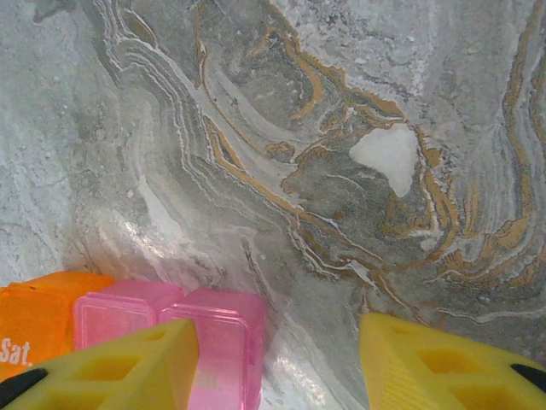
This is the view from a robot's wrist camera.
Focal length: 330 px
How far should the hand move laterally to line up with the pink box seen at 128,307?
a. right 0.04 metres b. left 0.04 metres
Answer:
b
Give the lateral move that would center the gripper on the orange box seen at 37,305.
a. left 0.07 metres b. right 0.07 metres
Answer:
a
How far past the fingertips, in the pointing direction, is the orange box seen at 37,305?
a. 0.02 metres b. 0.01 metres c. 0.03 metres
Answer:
b
